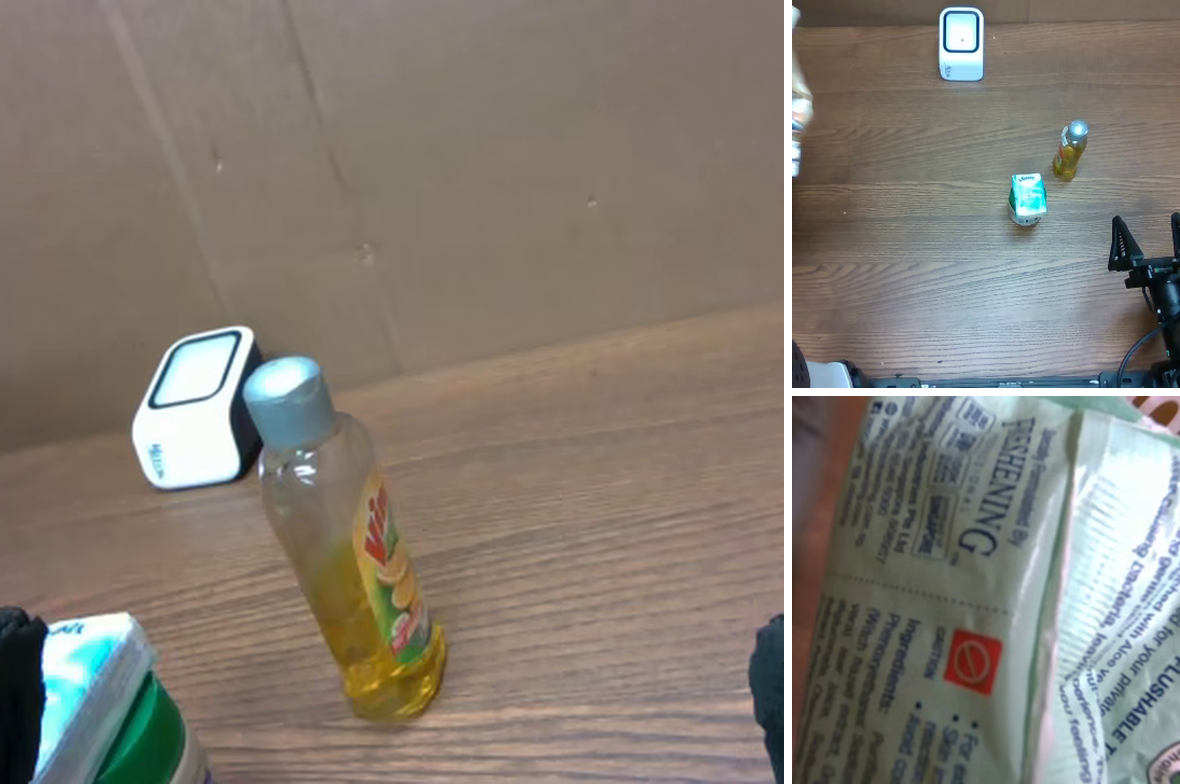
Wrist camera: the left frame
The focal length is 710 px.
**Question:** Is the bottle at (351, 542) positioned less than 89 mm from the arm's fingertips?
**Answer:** No

